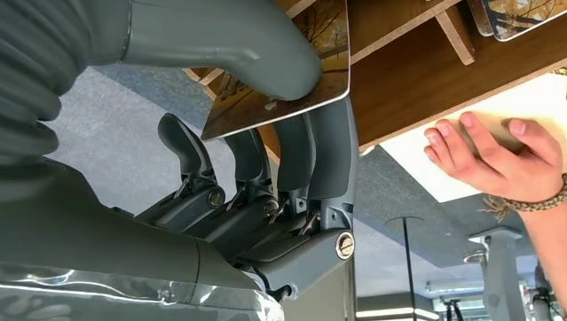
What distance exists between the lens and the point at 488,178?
38.5 centimetres

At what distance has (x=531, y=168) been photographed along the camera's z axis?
0.368 m

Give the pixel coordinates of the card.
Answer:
(334, 66)

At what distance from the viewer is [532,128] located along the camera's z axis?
34.9 cm

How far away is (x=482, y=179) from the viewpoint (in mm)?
387
